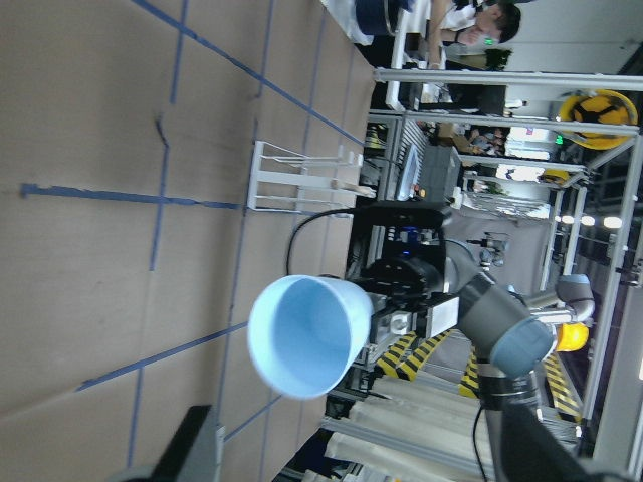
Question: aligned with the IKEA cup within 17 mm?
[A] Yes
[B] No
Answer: B

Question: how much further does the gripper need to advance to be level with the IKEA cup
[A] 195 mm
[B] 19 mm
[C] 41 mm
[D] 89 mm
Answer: A

